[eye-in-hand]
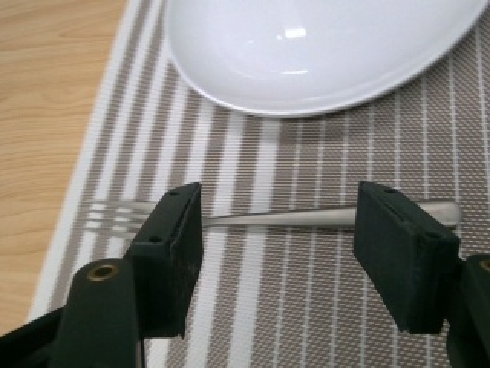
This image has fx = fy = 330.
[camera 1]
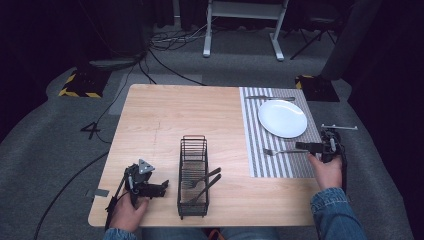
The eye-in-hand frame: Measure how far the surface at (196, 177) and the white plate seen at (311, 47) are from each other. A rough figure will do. 11 cm
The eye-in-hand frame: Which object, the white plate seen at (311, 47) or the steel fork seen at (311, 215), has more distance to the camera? The white plate
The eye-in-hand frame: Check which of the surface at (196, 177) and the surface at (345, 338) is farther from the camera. The surface at (196, 177)
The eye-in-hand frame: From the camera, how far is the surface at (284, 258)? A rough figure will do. 17 cm
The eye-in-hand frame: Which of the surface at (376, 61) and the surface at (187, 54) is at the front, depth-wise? The surface at (376, 61)
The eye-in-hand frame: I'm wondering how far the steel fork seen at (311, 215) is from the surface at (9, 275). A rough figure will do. 21 cm
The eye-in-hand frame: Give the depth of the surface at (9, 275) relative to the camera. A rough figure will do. 23 cm
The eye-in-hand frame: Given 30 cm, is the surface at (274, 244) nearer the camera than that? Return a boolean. True
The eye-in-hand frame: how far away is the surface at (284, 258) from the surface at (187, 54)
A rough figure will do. 14 cm
